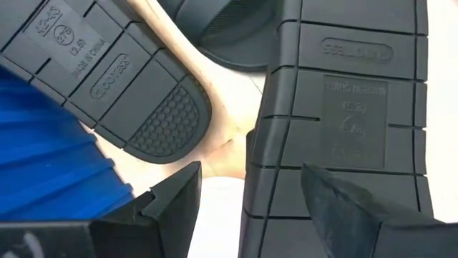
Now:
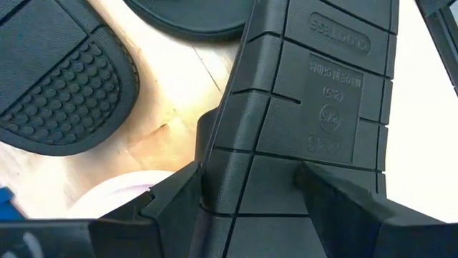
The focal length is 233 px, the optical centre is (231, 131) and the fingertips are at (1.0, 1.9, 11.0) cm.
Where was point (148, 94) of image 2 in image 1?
[218, 118]
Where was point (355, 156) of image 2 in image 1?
[387, 161]
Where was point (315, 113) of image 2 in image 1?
[337, 126]
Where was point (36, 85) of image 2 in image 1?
[149, 118]
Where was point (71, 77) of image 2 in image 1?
[168, 112]
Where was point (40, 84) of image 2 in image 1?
[150, 118]
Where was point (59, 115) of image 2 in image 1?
[161, 137]
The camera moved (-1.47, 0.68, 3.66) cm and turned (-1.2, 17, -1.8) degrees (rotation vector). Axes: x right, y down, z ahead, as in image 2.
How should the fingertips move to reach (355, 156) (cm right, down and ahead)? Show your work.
Match in image 1: (387, 161)
Lens distortion: small
Without the rotation = (387, 161) rotated by (1.2, -17, 1.8) degrees = (300, 156)
Parallax in x = 300 − 355 = -55 px
Pixels from centre = 300 − 231 = 69 px
Depth = (focal length × move right − pixels from centre × move ahead) ÷ parallax = (233 × (-1.47) − 69 × 3.66) ÷ (-55) = (-342.51 − 252.54) ÷ (-55) = -595.05 ÷ (-55) = 10.8 cm
Right of the camera = (x − centre x) × depth ÷ focal length = (355 − 231) × 10.8 ÷ 233 = 5.7 cm
Down from the camera = (y − centre y) × depth ÷ focal length = (156 − 131) × 10.8 ÷ 233 = 1.2 cm
From the fingertips = (right, down, depth) − fingertips = (5.7, 1.2, 10.8) − (1.0, 1.9, 11.0) = (4.7, -0.7, -0.2) cm
Would closing now pinch that exact spot? maybe
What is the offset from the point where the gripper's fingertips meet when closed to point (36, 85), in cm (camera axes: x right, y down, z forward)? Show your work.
Match in image 1: (149, 118)
Lens distortion: small
Without the rotation = (149, 118) rotated by (1.2, -17, 1.8) degrees = (60, 106)
Parallax in x = 60 − 36 = 24 px
Pixels from centre = 60 − 231 = -171 px
Depth = (focal length × move right − pixels from centre × move ahead) ÷ parallax = (233 × (-1.47) − (-171) × 3.66) ÷ 24 = (-342.51 − (-625.86)) ÷ 24 = 283.35 ÷ 24 = 11.8 cm
Right of the camera = (x − centre x) × depth ÷ focal length = (36 − 231) × 11.8 ÷ 233 = -9.9 cm
Down from the camera = (y − centre y) × depth ÷ focal length = (85 − 131) × 11.8 ÷ 233 = -2.3 cm
From the fingertips = (right, down, depth) − fingertips = (-9.9, -2.3, 11.8) − (1.0, 1.9, 11.0) = (-10.9, -4.2, 0.8) cm
Would closing now pinch that exact spot? no
